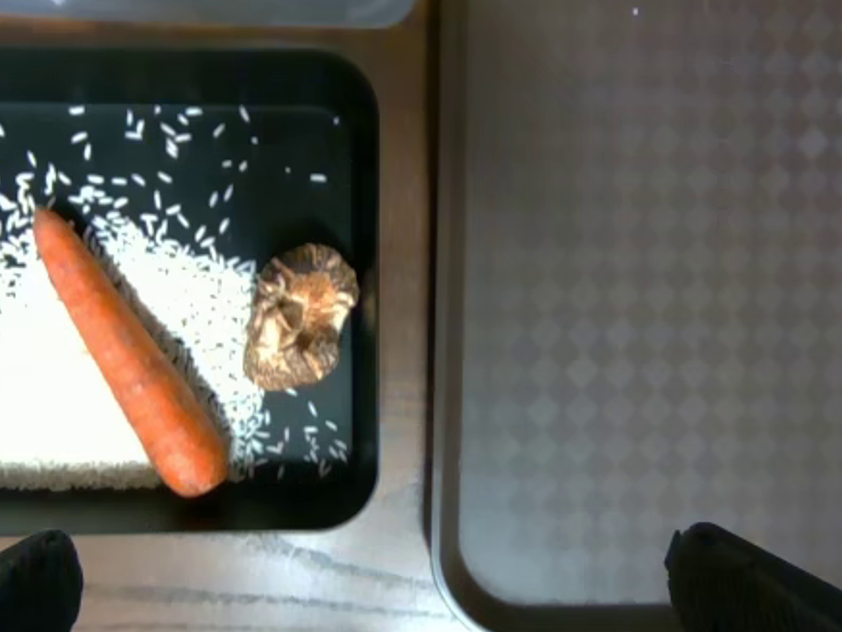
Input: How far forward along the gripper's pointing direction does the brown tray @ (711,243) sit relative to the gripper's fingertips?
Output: ~20.7 cm.
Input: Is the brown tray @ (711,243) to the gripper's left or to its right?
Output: Right.
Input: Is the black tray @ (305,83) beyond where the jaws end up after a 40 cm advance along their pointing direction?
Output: No.
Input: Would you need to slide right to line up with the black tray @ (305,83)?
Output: No.
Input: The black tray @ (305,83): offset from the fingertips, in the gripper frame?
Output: Left by 3.0 cm / up by 5.2 cm / forward by 21.4 cm.
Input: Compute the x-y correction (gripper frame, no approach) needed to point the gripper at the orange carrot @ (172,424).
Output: Left by 8.2 cm / down by 7.0 cm.
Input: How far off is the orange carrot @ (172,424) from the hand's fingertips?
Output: ~17.7 cm.
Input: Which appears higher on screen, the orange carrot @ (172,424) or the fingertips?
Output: The orange carrot @ (172,424).
